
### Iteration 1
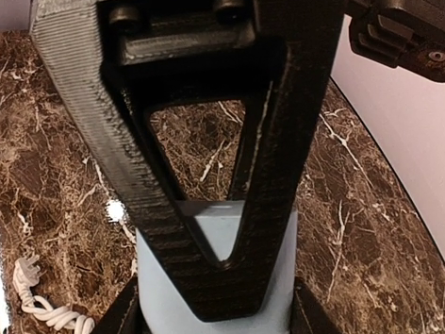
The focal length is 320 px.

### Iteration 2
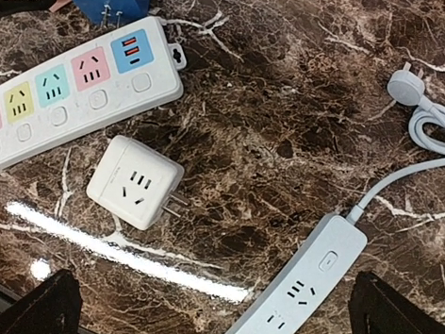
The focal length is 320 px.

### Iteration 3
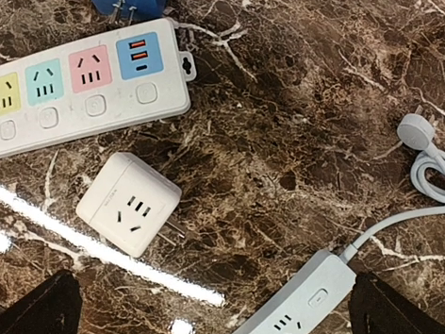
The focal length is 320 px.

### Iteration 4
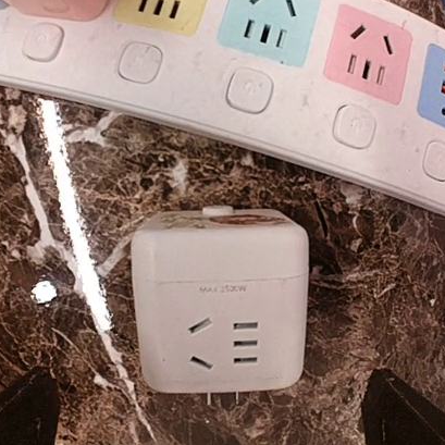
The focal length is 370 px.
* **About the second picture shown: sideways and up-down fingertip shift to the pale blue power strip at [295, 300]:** right: 7 centimeters and down: 15 centimeters
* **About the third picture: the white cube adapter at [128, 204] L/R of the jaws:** left
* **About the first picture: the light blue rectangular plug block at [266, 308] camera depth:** 7 centimeters
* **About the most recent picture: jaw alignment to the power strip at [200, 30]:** left: 0 centimeters and up: 9 centimeters
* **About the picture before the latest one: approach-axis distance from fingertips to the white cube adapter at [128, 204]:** 11 centimeters
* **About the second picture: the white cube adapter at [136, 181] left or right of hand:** left
